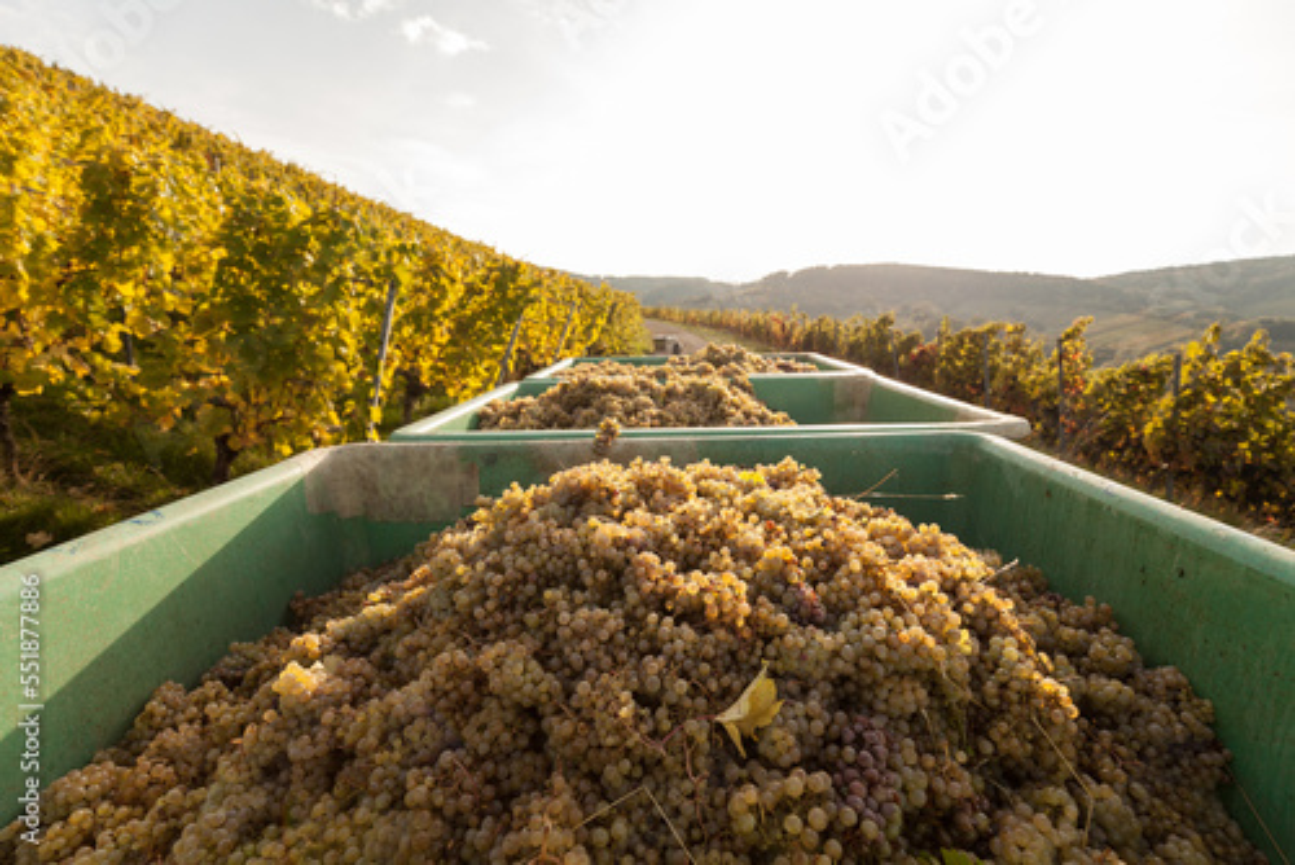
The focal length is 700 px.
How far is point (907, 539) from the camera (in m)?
0.666
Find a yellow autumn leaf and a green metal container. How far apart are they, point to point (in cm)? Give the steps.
Yellow autumn leaf: pixel (752, 708), depth ≈ 51.1 cm
Green metal container: pixel (780, 394), depth ≈ 139.6 cm
Gap across the image ≈ 33.4 cm
Depth gap = 139.6 - 51.1 = 88.5 cm
Straight-line distance = √(gap across the image² + depth gap²) = √(33.4² + 88.5²) = 94.6 cm
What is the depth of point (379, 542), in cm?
83.3
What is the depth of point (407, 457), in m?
0.827
